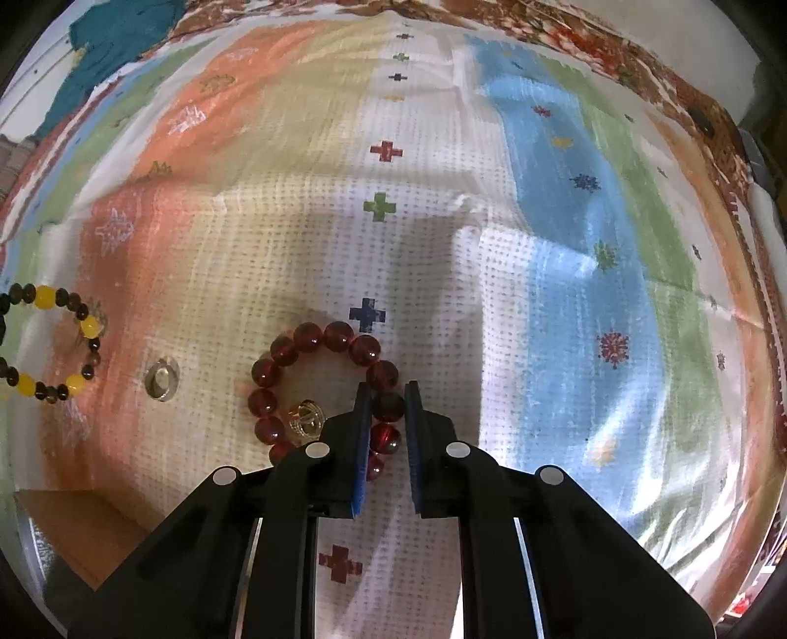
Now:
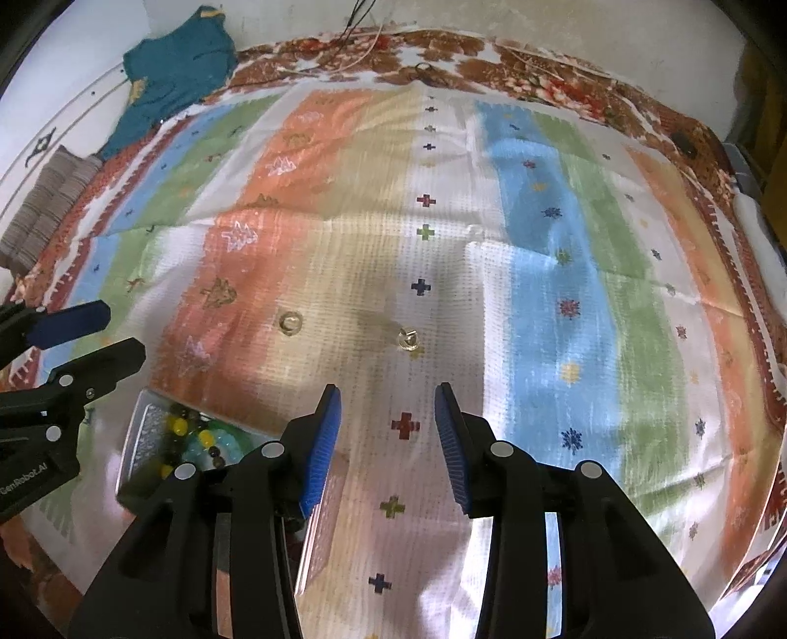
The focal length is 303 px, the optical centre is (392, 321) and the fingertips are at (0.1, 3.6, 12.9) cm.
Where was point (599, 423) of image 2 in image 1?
[626, 512]
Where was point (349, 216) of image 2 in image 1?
[251, 184]
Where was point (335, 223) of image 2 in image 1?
[229, 198]
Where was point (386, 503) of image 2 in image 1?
out of view
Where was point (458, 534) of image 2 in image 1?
out of view
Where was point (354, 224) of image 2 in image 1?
[258, 198]
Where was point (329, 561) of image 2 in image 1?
out of view
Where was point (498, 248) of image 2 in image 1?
[509, 241]
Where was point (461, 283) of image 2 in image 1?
[442, 312]
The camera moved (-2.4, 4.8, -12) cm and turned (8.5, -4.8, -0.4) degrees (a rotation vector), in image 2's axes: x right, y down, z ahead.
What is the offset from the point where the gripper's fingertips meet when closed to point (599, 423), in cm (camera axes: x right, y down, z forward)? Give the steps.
Same point in image 1: (626, 512)
Lens distortion: too large to triangulate
Estimated depth: about 20.3 cm
Right of the camera: about 17.6 cm
Down from the camera: about 8.7 cm
From the fingertips = (right, down, depth) - fingertips = (17.6, 8.7, 20.3) - (0.1, 3.6, 12.9) = (17.5, 5.1, 7.4) cm
Between the fingers? no
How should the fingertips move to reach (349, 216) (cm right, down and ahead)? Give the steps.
Same point in image 1: (251, 184)
Lens distortion: too large to triangulate
Estimated depth: about 28.5 cm
Right of the camera: about -4.3 cm
Down from the camera: about -10.4 cm
From the fingertips = (right, down, depth) - fingertips = (-4.3, -10.4, 28.5) - (0.1, 3.6, 12.9) = (-4.4, -14.0, 15.6) cm
Between the fingers? no
